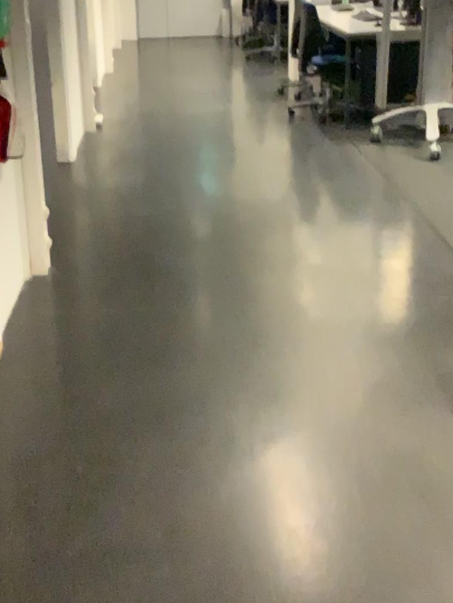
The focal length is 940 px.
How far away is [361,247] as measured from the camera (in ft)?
15.2

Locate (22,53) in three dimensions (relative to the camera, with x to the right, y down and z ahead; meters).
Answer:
(-0.86, -1.04, 3.88)

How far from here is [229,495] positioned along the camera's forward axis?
8.70 ft

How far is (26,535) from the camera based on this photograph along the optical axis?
2.49 metres

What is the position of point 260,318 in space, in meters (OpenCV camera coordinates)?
(0.14, 0.07, 3.83)

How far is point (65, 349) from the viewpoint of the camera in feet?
11.7

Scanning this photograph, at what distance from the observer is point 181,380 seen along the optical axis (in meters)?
3.31

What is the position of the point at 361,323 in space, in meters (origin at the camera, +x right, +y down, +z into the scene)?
(0.54, 0.08, 3.78)

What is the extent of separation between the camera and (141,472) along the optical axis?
276 centimetres

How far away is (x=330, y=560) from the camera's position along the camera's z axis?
2379 millimetres

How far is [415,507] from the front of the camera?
2.59m

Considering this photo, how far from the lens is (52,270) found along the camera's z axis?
4.41 m
